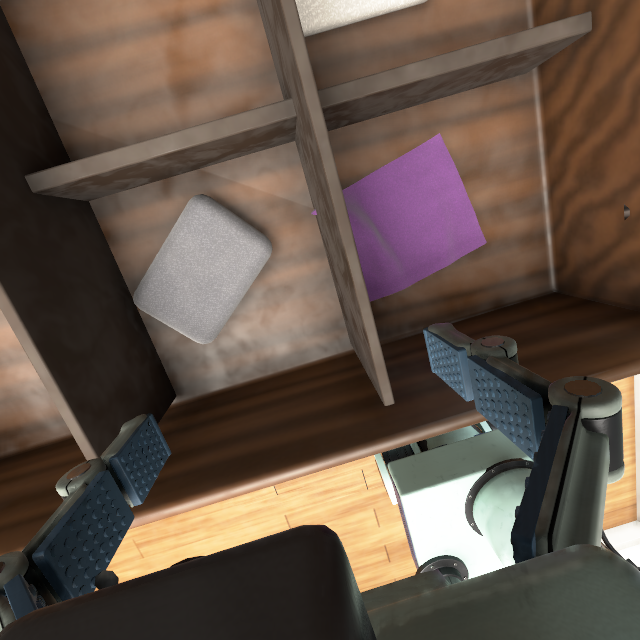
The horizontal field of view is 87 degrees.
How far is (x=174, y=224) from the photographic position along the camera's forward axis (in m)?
0.405

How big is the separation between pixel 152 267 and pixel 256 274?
0.118 m

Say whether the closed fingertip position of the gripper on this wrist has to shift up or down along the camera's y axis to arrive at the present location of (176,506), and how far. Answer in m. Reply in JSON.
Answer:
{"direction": "down", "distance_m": 0.119}

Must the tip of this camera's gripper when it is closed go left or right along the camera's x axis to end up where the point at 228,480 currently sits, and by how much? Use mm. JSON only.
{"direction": "left", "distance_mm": 66}

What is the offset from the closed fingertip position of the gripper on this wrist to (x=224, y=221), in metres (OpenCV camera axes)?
(-0.096, -0.147, 0.210)

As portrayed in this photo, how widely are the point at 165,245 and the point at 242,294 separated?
0.333 feet

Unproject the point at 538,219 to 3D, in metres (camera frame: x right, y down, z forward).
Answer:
(0.290, -0.133, 0.444)

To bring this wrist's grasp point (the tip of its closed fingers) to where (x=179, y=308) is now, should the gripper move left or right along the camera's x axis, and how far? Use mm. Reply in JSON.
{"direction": "left", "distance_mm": 154}

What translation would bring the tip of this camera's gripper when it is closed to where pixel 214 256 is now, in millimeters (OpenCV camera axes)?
(-109, -109, 217)

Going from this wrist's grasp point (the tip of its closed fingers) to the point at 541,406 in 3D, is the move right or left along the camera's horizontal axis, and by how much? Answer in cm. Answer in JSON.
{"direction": "right", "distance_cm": 7.6}

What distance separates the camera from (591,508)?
6.9 cm

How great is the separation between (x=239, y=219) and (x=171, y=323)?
0.487 ft

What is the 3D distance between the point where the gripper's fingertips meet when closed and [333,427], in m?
0.162

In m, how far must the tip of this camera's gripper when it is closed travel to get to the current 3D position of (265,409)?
0.232

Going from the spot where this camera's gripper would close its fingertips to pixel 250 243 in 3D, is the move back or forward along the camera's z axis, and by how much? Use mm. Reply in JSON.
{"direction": "forward", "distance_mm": 217}

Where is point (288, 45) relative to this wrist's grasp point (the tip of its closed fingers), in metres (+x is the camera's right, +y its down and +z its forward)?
(-0.010, -0.228, 0.067)

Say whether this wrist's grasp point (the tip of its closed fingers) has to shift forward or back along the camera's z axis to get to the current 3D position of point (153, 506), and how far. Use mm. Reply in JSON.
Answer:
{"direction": "forward", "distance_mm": 112}

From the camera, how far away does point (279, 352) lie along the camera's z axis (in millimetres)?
459

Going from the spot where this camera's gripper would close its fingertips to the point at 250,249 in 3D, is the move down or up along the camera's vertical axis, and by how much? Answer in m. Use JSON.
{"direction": "up", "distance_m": 0.117}

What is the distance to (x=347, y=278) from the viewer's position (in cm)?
29.2
